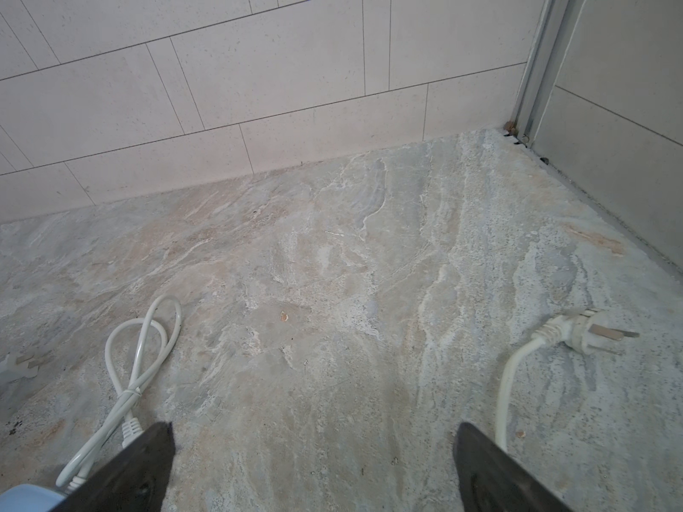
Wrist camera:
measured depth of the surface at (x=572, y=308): 27 centimetres
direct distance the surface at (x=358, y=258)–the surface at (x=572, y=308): 19 centimetres
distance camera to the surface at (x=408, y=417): 21 centimetres
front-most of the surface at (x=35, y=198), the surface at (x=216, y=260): The surface at (x=216, y=260)
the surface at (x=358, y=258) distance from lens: 33 centimetres
